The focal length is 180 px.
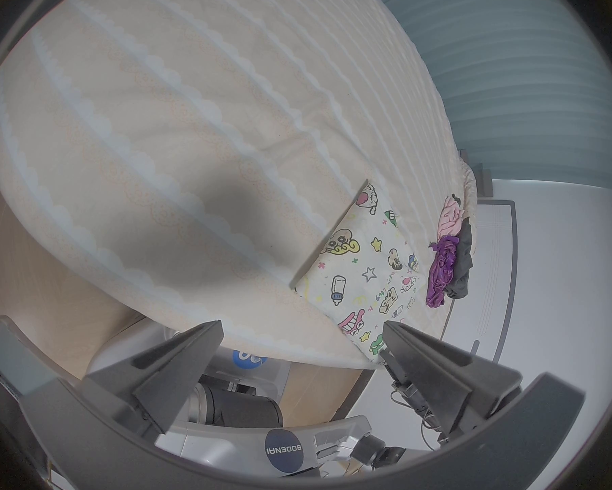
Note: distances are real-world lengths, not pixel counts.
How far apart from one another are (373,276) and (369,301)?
0.123ft

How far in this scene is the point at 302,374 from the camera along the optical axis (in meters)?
0.830

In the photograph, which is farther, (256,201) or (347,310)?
(347,310)

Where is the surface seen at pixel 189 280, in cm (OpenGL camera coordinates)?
(-10.1, -3.2, -13.5)

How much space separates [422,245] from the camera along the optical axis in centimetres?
45.7

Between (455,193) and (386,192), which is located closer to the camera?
(386,192)

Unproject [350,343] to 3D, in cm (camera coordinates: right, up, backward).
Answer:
(8.3, -18.0, -29.4)

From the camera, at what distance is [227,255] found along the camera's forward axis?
153 millimetres

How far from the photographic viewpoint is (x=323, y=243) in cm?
22.3

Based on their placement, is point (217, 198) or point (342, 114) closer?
point (217, 198)

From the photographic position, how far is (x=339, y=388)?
106.5cm

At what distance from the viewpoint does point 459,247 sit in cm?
54.9

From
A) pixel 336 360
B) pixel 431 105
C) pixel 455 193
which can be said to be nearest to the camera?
pixel 336 360

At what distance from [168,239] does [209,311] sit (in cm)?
7.6

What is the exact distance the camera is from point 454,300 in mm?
1010

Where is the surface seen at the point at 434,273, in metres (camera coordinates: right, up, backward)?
(0.470, -0.107, -0.555)

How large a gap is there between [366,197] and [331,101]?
0.150 meters

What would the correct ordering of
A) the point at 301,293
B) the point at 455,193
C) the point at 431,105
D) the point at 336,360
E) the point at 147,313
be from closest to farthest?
the point at 147,313 → the point at 301,293 → the point at 336,360 → the point at 431,105 → the point at 455,193

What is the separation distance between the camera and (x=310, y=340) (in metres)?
0.232

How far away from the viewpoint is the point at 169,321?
129 mm

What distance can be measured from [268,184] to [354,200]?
5.41 inches

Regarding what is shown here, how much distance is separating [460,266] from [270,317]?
0.738m

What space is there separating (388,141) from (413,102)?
1.026 feet
